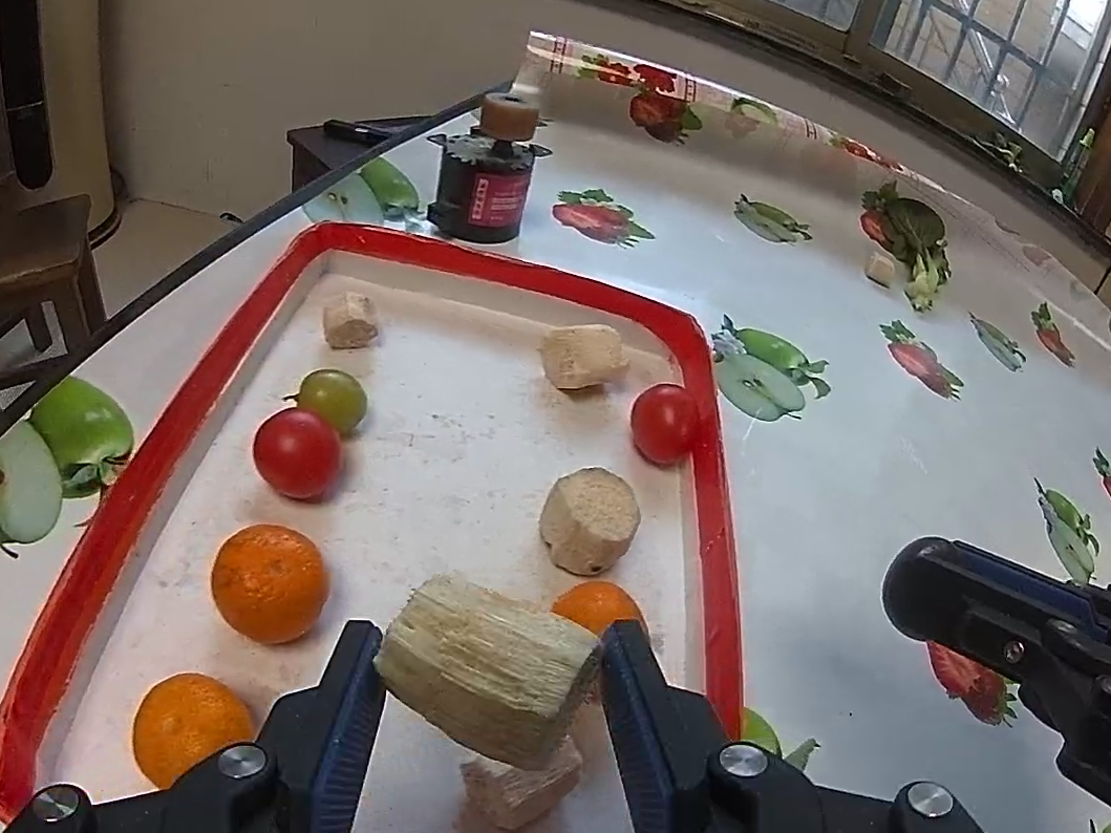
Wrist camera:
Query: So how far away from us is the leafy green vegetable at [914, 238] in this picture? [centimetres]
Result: Looks like 53.0 centimetres.
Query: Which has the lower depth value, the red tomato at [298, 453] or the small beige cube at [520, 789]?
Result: The closer one is the small beige cube.
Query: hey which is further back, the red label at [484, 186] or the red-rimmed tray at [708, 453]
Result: Looks like the red label.
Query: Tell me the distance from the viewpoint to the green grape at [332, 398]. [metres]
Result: Roughly 0.241 metres.
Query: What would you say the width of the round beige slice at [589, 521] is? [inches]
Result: Approximately 1.3 inches.
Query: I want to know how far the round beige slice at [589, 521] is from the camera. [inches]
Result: Maybe 8.4 inches.
